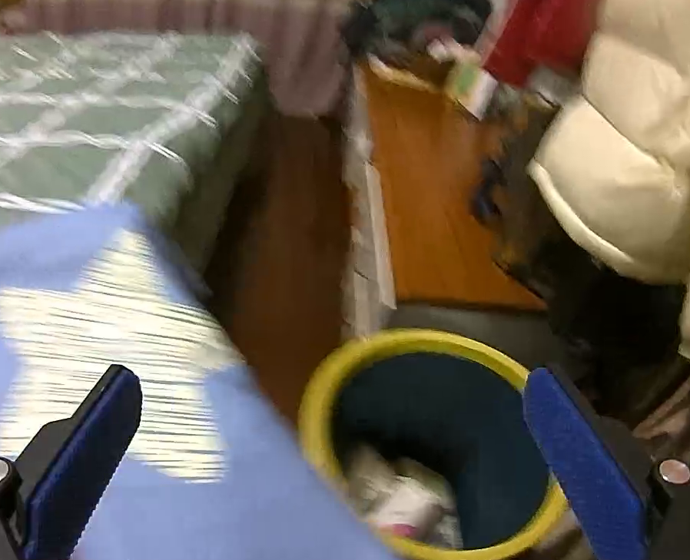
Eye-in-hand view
Report the point-to-point distance between the point at column 136, row 465 and the point at column 489, row 107. Answer in centimetres. Roughly is fine. Return JSON.
Answer: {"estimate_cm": 158}
Report the point-to-point distance between the point at column 210, row 472 and the point at column 193, row 373. Answer in centimetres. Roughly is fine. Return JSON.
Answer: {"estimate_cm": 8}
Report the point-to-point distance between the point at column 176, row 147 and the point at column 283, row 404. Answer in centimetres. Roughly is fine. Return JSON.
Answer: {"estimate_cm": 74}
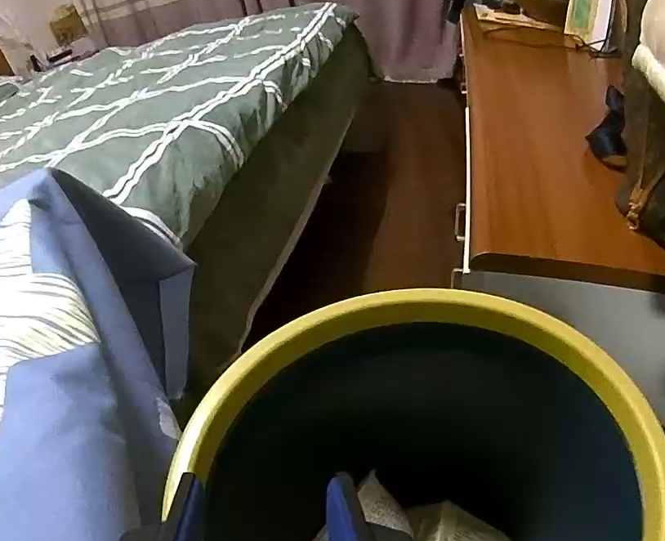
Report the point-to-point distance between the point at column 20, row 473 and the point at column 636, row 236. Answer in centimetres. Roughly is fine. Return JSON.
Answer: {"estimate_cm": 61}
Report the point-to-point distance between the point at column 491, row 75 and the point at column 305, row 68. Answer in centimetres. Roughly is fine. Return JSON.
Answer: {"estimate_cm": 54}
Report the point-to-point distance between the point at column 344, row 249 and the point at column 361, row 87. Answer in centimetres. Roughly is fine. Return JSON.
Answer: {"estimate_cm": 71}
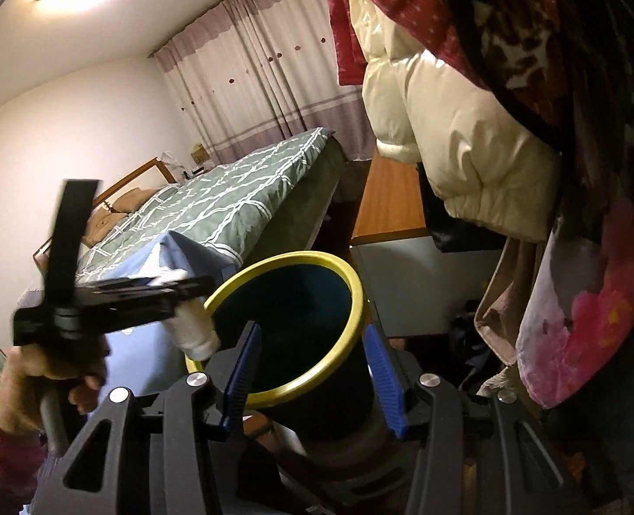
Report the point-to-point distance between the point at column 440, row 128 and the point at column 417, row 421. Answer in centimetres. Roughly is fine. Return JSON.
Answer: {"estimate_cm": 15}
Report the point-to-point distance between the point at column 280, row 70 and the point at column 176, row 395. Answer in centimetres. Roughly is fine. Return JSON.
Answer: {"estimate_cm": 315}
Report the point-to-point distance between the point at column 108, row 149 and the point at column 177, row 190. Answer in centimetres. Roughly is fine. Return JSON.
Answer: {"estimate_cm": 109}
